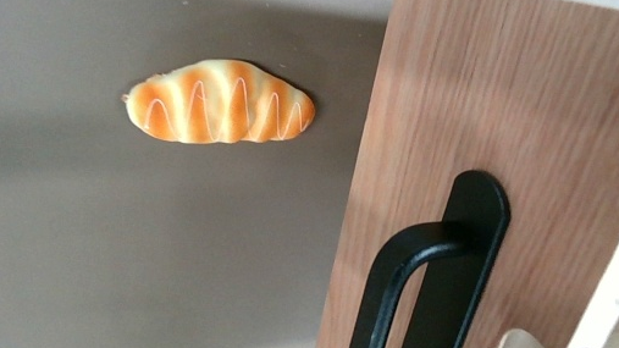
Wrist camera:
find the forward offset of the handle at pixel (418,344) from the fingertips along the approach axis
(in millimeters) 25 millimeters
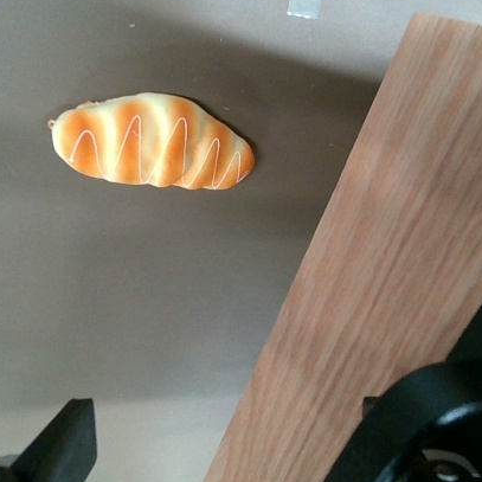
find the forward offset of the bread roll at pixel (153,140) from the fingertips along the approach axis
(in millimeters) 143 millimeters
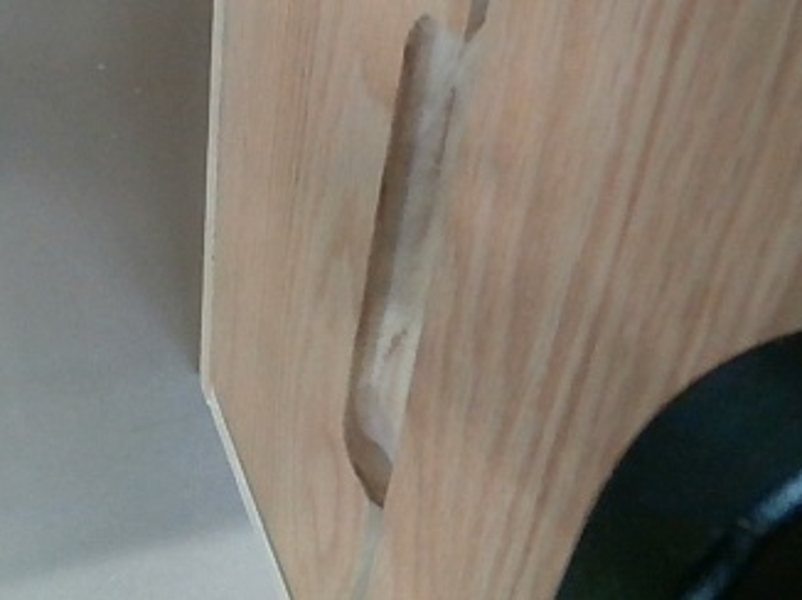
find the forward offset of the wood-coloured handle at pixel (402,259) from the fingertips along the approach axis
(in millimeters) 60 millimeters
